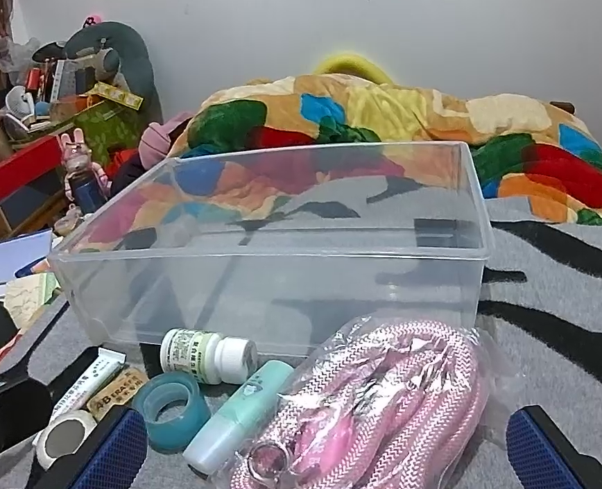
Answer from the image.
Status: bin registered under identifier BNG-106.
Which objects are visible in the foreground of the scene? The foreground contains a clear plastic container, a white bottle, a teal tape roll, a white roll, a white tube, a small brown packet, a mint-coloured tube and a bagged pink rope.
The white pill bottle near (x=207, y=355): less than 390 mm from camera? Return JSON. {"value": true}
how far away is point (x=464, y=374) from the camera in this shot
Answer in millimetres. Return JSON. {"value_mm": 160}
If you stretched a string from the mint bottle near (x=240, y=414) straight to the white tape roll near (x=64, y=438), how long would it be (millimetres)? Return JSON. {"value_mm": 98}
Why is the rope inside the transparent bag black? The rope inside the transparent bag is not black; it is pink and white.
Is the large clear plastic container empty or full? The large clear plastic container is empty.
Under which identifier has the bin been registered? The bin has been registered under the identifier BNG-106.
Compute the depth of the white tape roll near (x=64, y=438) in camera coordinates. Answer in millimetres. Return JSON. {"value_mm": 182}
